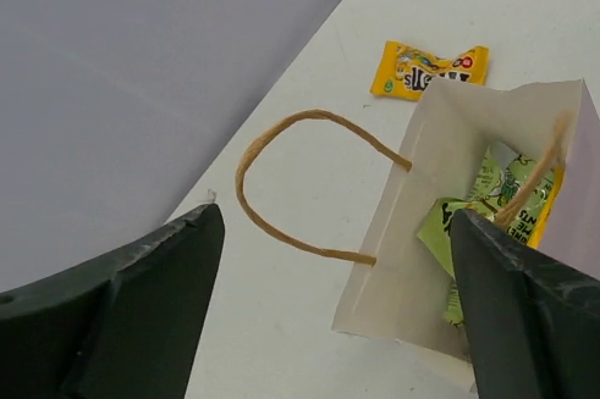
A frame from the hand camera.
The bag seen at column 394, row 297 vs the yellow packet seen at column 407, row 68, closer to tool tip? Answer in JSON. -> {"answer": "bag"}
